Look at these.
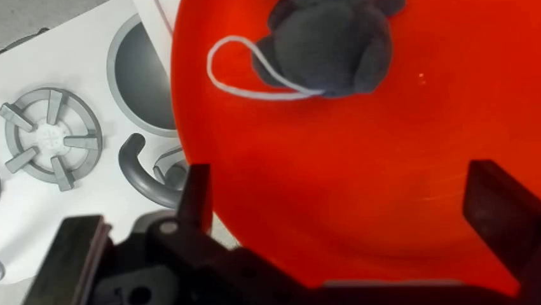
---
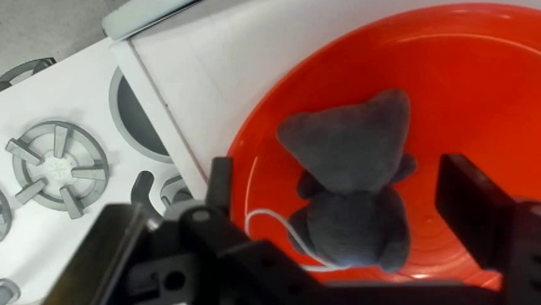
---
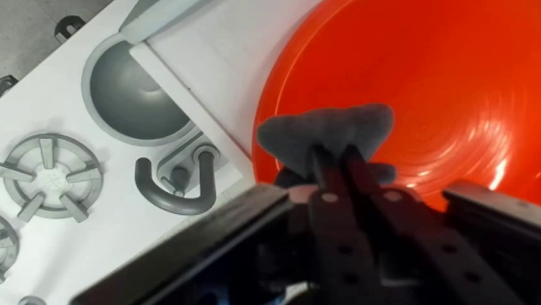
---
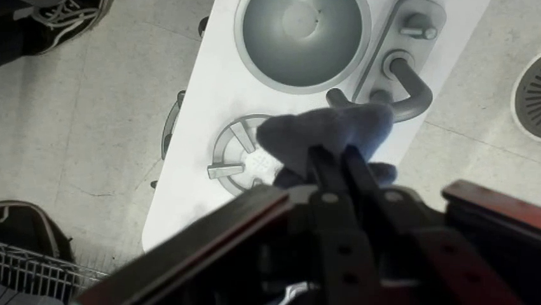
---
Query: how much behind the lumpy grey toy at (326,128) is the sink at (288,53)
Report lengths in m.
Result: 0.417m.
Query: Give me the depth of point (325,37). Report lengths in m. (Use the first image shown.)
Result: 0.137m.
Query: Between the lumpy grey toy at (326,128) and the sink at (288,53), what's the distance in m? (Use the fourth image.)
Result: 0.433m.
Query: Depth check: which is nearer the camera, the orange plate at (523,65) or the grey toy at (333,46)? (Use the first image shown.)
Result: The grey toy.
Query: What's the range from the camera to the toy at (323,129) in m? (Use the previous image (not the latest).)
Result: 0.173m.
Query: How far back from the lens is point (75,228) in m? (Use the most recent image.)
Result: 1.230m.
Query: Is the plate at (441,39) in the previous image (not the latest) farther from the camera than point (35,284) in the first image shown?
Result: Yes.
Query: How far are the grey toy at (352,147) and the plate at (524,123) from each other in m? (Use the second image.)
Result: 0.074m.
